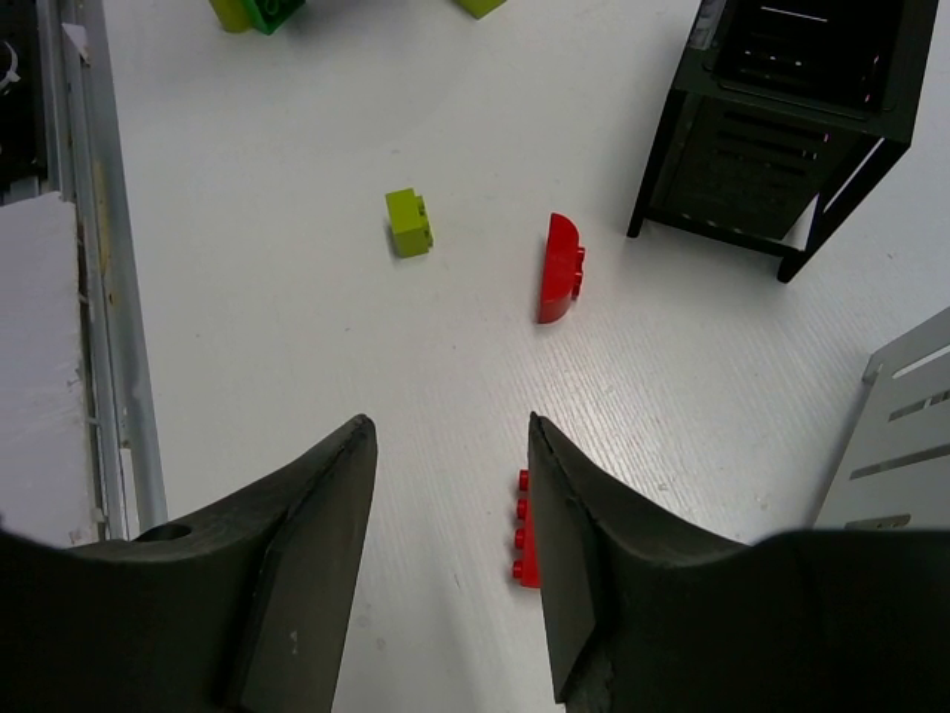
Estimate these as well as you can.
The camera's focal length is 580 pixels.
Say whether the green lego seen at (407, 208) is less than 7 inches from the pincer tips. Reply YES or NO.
NO
